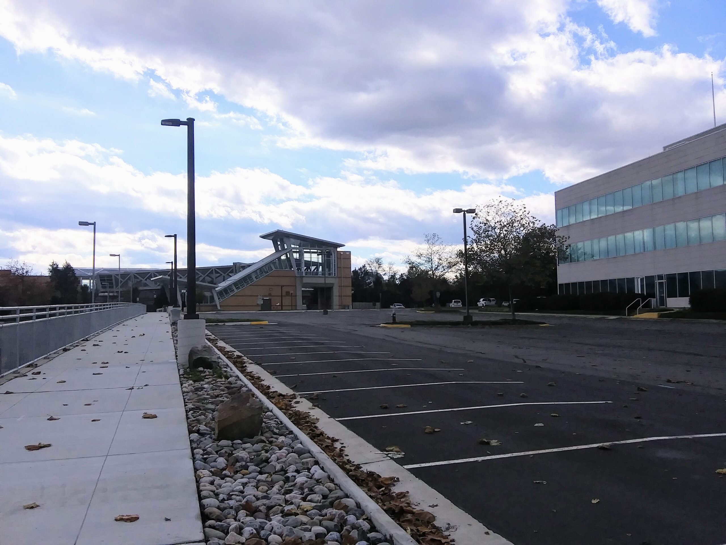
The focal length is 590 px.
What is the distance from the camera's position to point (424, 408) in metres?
8.86

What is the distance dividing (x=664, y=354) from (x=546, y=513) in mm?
14253

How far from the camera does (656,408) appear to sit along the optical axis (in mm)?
8820

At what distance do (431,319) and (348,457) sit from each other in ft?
118

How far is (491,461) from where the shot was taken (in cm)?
610

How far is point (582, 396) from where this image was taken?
9.89m

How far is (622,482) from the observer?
5.39m

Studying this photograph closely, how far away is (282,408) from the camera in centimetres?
890

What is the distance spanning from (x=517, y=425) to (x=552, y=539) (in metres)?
3.46

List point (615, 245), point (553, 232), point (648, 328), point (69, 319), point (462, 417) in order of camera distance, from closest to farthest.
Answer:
point (462, 417) < point (69, 319) < point (648, 328) < point (553, 232) < point (615, 245)

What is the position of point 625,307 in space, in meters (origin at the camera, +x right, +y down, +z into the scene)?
(20.20, 2.69, 45.25)

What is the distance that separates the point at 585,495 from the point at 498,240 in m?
32.4

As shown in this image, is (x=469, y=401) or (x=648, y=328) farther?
(x=648, y=328)

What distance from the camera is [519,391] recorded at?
1040 centimetres

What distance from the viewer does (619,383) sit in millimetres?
11445

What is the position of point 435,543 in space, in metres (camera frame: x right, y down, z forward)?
(0.50, 1.86, 4.05)

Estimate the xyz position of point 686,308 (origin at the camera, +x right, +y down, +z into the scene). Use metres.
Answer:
(22.07, 2.47, 40.16)

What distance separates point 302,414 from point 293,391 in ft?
7.51

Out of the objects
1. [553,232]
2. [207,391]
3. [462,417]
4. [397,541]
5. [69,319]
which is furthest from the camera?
[553,232]

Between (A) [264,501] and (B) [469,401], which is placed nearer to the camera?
(A) [264,501]

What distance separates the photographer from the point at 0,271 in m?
54.7

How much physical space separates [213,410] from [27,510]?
4.14 meters

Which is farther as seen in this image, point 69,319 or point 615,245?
point 615,245
